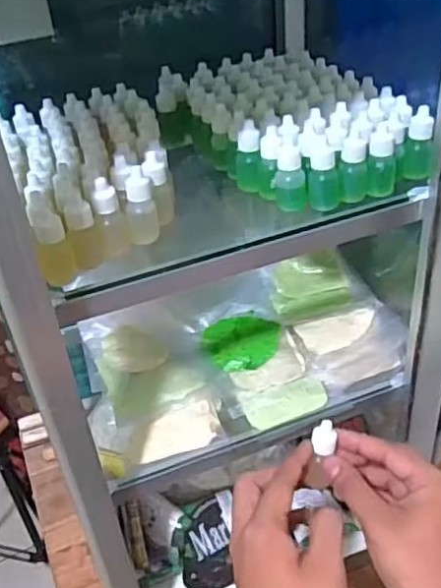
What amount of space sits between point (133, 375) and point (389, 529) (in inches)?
11.12

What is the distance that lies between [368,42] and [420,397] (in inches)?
13.46

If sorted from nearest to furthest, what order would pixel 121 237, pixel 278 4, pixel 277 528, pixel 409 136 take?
pixel 277 528
pixel 121 237
pixel 409 136
pixel 278 4

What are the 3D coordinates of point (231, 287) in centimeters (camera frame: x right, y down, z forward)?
(1.2, -0.7, 68.1)

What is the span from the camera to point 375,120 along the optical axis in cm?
49.1

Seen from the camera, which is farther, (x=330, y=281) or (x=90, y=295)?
(x=330, y=281)

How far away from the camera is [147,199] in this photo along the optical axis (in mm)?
456

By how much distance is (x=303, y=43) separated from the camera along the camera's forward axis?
25.35 inches

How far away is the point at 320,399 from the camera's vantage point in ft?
1.99

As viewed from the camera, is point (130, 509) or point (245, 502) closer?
point (245, 502)

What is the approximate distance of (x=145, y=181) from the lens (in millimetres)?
450

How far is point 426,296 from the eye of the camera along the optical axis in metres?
0.52

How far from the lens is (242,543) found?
1.351 feet

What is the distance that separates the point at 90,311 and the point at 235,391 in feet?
0.71

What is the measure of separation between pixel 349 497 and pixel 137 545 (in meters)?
0.31

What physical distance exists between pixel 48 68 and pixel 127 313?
26.7 centimetres

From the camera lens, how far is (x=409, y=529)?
0.41m

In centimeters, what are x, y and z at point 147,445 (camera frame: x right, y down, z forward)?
(-6.7, 13.8, 57.4)

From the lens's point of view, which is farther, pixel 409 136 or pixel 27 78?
pixel 27 78

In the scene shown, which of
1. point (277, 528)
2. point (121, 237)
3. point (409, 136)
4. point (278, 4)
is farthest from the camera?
point (278, 4)

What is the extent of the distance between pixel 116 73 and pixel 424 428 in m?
0.45

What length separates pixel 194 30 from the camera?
0.71m

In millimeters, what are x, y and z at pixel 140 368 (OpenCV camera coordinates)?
(-78, 72, 613)
